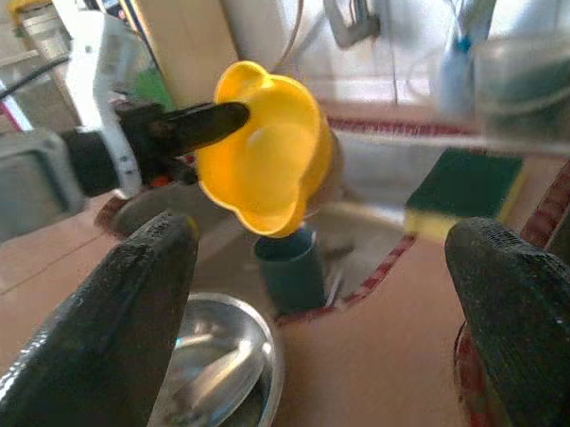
Q1. Depth-wise, point <122, 300> or point <202, 35>: which comes first?
A1. point <122, 300>

Q2. Q: distance between point <202, 35> and point <294, 72>? Answer in millimetres. A rough figure will do.
A2. 166 mm

Q3. What's the distance to point <529, 9> from the camera position? Answer in millimetres. A rough figure will do.
A3. 386 mm

Q4. Report the depth value at point <294, 72>. Answer in millimetres. A rough figure will do.
A4. 664 mm

Q5. If I'm looking through this camera, how far away is point <368, 149>? Answer in millimetres. A rough figure will do.
A5. 518 mm

Q6. Could you estimate how far point <527, 107> is from the camera? Answer in millimetres. A rough figure will do.
A6. 325 mm

